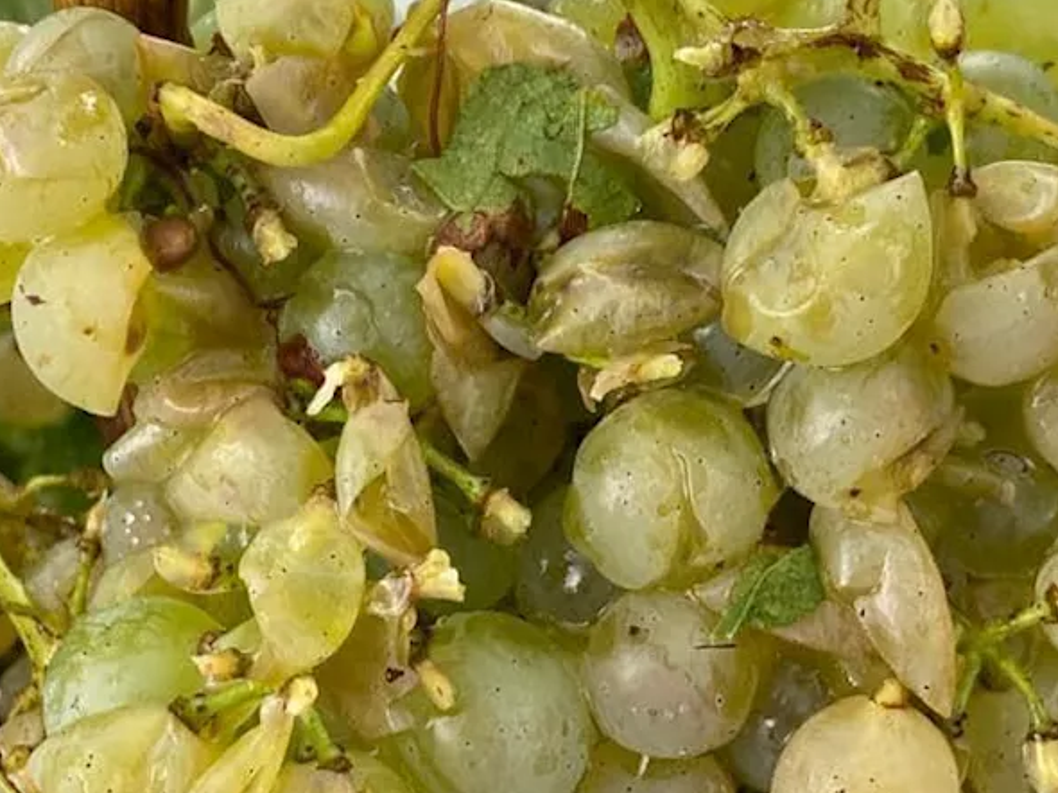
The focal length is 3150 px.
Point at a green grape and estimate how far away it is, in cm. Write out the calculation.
Pixel: (667, 490)
Edges: (576, 549), (757, 438)
Apparent size = sqrt((757 - 576)^2 + (549 - 438)^2) = 212 px
Real size ≈ 1.5 cm
Depth = focal length * real size / apparent size = 3150 * 1.5 / 212 = 22.3 cm
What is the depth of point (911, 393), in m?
0.227
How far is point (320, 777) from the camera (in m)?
0.223
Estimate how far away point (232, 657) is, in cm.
22.2
